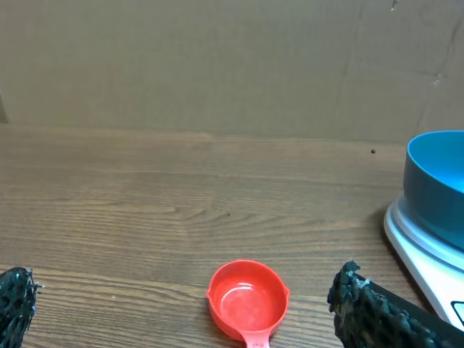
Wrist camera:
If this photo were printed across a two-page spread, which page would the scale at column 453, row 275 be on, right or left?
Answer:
right
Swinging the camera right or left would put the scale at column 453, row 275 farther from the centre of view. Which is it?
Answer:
left
